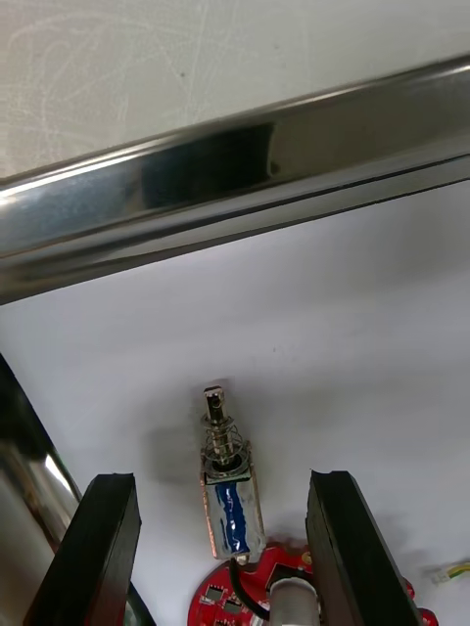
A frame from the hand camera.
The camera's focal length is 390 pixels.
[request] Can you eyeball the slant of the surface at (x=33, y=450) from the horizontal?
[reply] about 10°
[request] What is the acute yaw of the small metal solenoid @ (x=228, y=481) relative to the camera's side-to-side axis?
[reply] about 82°
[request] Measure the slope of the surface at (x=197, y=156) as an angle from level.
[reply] about 5°
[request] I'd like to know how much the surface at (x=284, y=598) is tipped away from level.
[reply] about 88°
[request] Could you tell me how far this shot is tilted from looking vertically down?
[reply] about 21°
